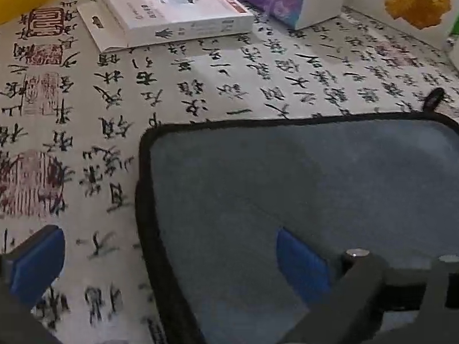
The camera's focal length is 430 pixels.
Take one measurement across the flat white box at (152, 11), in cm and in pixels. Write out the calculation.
Real span ≈ 15.6 cm
Endpoints: (82, 21), (235, 0)
Span in pixels = √((235 - 82)² + (21 - 0)²) = 154 px
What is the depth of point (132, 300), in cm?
20.8
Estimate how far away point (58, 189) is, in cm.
25.4
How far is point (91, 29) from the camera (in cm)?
38.7
